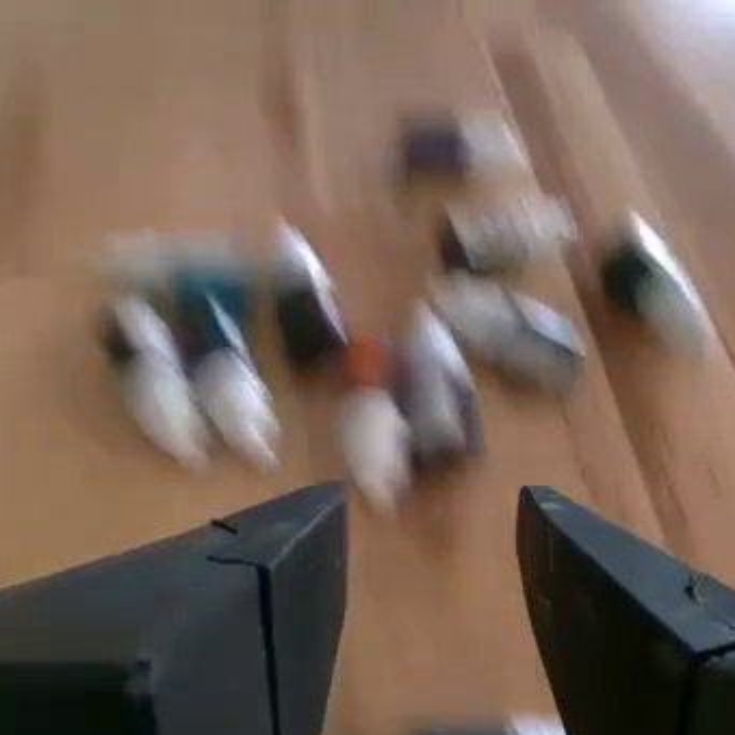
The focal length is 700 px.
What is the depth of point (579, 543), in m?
0.083
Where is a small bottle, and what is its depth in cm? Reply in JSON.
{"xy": [306, 306], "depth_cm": 21.4}
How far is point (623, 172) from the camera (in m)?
0.282
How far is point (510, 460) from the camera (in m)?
0.209
